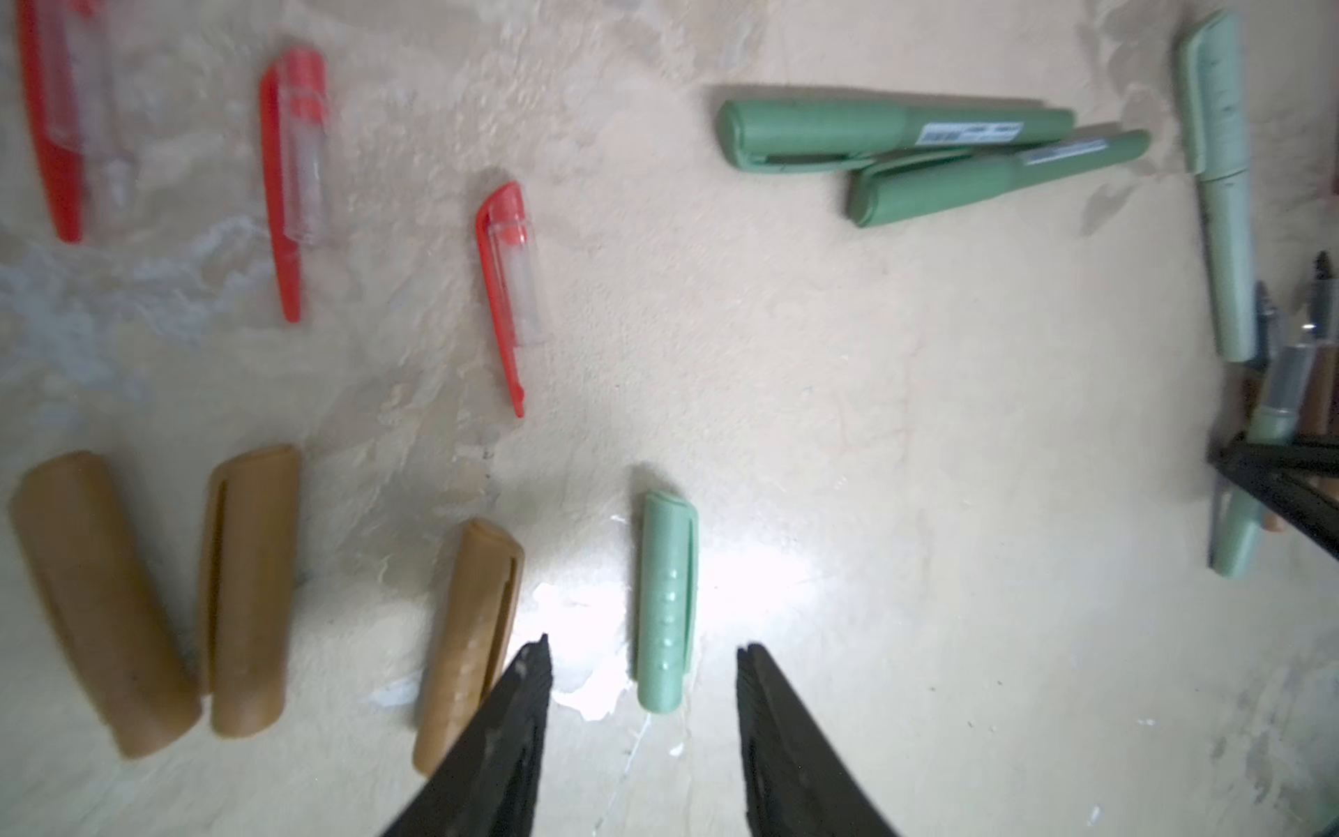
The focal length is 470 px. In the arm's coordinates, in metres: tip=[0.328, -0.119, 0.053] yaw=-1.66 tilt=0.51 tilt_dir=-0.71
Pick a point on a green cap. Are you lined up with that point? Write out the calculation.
Green cap: pixel (667, 612)
Where the gripper would land: (594, 587)
Offset right in the image ~ 0.017 m
Offset up in the image ~ -0.004 m
Image right, in the arm's axes = (cos(yaw), sin(yaw)) = (cos(-1.66), sin(-1.66)) = (-0.089, -0.996)
Image up, in the arm's axes = (-sin(yaw), cos(yaw)) = (0.996, -0.089)
Move = offset right * image right + offset up * image up = 0.017 * (-0.089, -0.996) + (-0.004) * (0.996, -0.089) = (-0.005, -0.017) m
Goal = tip + move = (0.328, -0.119) + (-0.005, -0.017) = (0.323, -0.136) m
Distance to move = sqrt((-0.005)**2 + (-0.017)**2) = 0.018 m
Lined up (within 0.02 m)? 0.018 < 0.02, so yes
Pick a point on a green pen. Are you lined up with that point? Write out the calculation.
Green pen: pixel (778, 134)
Where the gripper would land: (594, 587)
Offset right in the image ~ 0.048 m
Offset up in the image ~ 0.116 m
Image right, in the arm's axes = (cos(yaw), sin(yaw)) = (cos(-1.66), sin(-1.66)) = (-0.089, -0.996)
Image up, in the arm's axes = (-sin(yaw), cos(yaw)) = (0.996, -0.089)
Move = offset right * image right + offset up * image up = 0.048 * (-0.089, -0.996) + 0.116 * (0.996, -0.089) = (0.111, -0.058) m
Goal = tip + move = (0.328, -0.119) + (0.111, -0.058) = (0.439, -0.177) m
Distance to move = sqrt(0.111**2 + (-0.058)**2) = 0.125 m
Lined up (within 0.02 m)? 0.125 >= 0.02, so no
